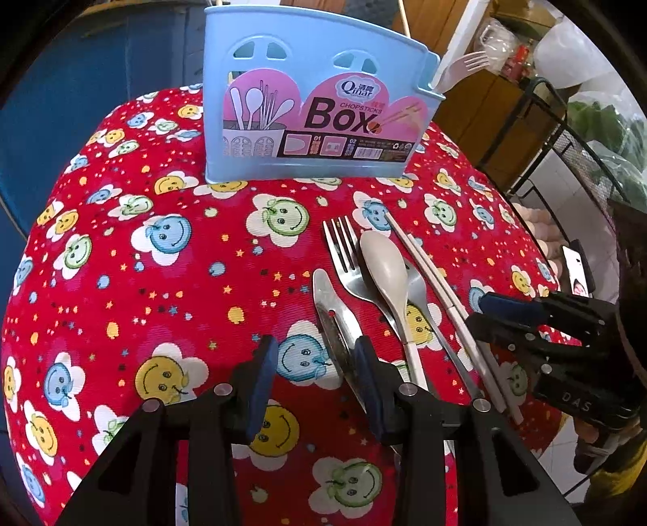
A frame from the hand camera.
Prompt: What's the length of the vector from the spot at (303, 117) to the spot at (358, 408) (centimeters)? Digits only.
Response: 18.0

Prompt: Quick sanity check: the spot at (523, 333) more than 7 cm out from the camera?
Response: Yes

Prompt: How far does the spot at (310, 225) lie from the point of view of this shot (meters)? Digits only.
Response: 0.159

